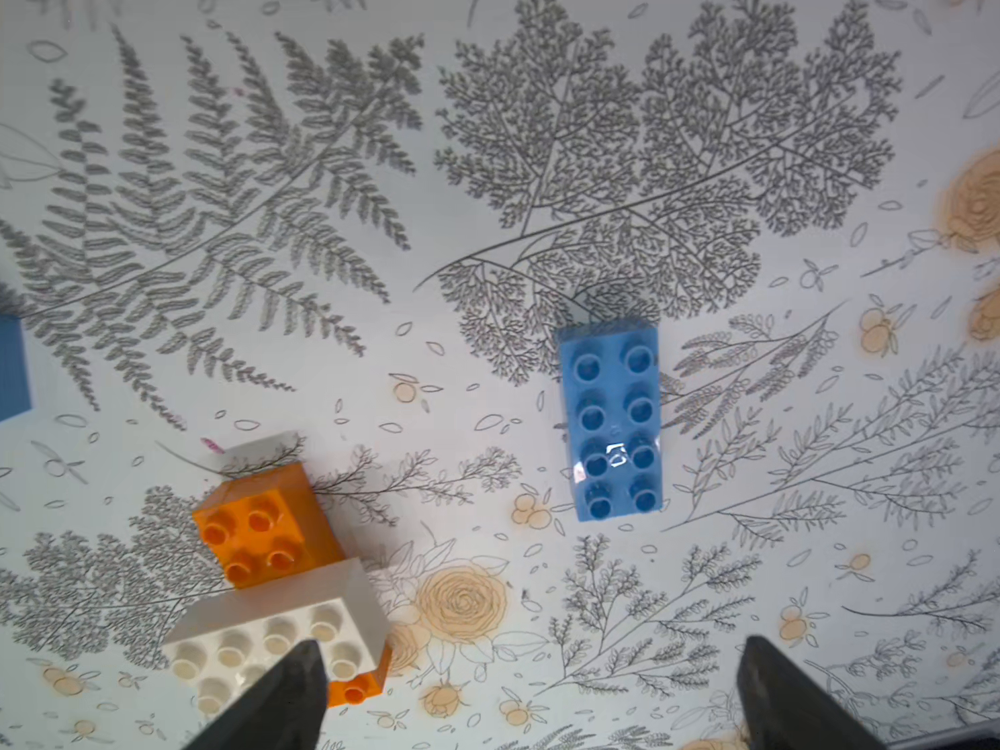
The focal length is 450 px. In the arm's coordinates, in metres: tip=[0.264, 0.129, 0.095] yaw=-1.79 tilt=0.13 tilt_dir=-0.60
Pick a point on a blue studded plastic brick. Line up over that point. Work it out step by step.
Blue studded plastic brick: at (607, 354)
Spot straight below the gripper: (519, 465)
Gap right in the image: about 0.028 m
Gap up in the image: about 0.046 m
Image right, in the arm's axes = (cos(yaw), sin(yaw)) = (cos(-1.79), sin(-1.79)) = (-0.217, -0.976)
Image up, in the arm's axes = (-sin(yaw), cos(yaw)) = (0.976, -0.217)
Move = gap right * image right + gap up * image up = 0.028 * (-0.217, -0.976) + 0.046 * (0.976, -0.217) = (0.039, -0.037) m
Target = tip + move = (0.264, 0.129) + (0.039, -0.037) = (0.303, 0.092) m
Distance to move = sqrt(0.039^2 + (-0.037)^2) = 0.054 m
Lined up already (within 0.02 m)? 0.054 >= 0.02, so no
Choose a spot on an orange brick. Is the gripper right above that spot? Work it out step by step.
Orange brick: at (262, 524)
Spot straight below the gripper: (519, 465)
Gap right in the image: about -0.088 m
Gap up in the image: about -0.007 m
Image right, in the arm's axes = (cos(yaw), sin(yaw)) = (cos(-1.79), sin(-1.79)) = (-0.217, -0.976)
Image up, in the arm's axes = (-sin(yaw), cos(yaw)) = (0.976, -0.217)
Move = gap right * image right + gap up * image up = -0.088 * (-0.217, -0.976) + (-0.007) * (0.976, -0.217) = (0.012, 0.087) m
Target = tip + move = (0.264, 0.129) + (0.012, 0.087) = (0.276, 0.216) m
Distance to move = sqrt(0.012^2 + 0.087^2) = 0.088 m
Lined up (within 0.02 m)? 0.088 >= 0.02, so no
